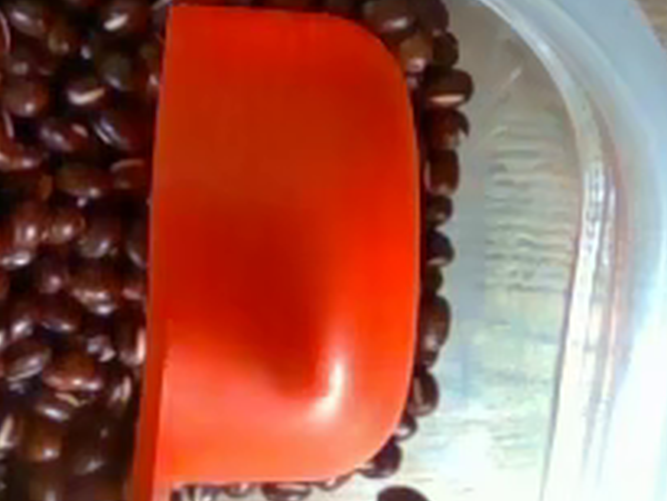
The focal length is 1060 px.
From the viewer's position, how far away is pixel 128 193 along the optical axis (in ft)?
0.417

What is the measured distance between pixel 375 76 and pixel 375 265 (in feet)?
0.066

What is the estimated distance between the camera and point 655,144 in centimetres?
10.3

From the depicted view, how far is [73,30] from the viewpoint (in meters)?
0.124

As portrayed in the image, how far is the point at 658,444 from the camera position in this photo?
0.121 meters

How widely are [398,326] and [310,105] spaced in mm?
24

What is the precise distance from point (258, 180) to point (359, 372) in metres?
0.022

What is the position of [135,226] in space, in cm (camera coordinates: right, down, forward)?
(-2.5, -0.3, 12.8)

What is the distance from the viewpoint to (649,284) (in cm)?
11.1

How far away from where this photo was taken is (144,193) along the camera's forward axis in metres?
0.127

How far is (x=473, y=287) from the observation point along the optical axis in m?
0.199

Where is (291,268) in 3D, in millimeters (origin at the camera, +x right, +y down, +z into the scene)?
(-5, 2, 106)

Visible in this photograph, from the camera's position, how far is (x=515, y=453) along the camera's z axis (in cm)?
21.8

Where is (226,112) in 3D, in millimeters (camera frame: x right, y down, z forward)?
(-11, -14, 108)

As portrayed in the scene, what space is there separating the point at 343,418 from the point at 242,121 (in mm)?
32

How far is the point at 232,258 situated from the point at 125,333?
33 millimetres

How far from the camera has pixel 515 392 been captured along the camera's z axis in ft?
0.690
